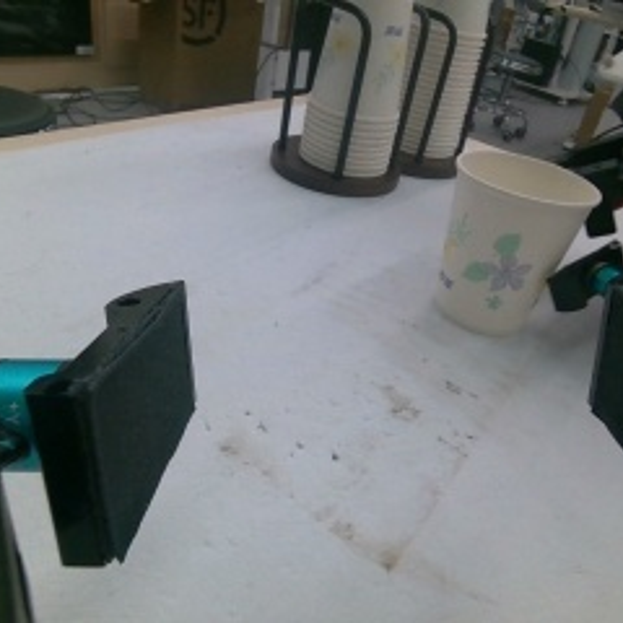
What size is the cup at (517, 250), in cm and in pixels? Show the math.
Real span ≈ 9.6 cm
Edge pixels: (504, 334), (532, 159)
Span in the image = √((532 - 504)² + (334 - 159)²) = 177 px
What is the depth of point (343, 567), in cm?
17.4
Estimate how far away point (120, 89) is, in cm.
263.1
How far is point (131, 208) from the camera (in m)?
0.350
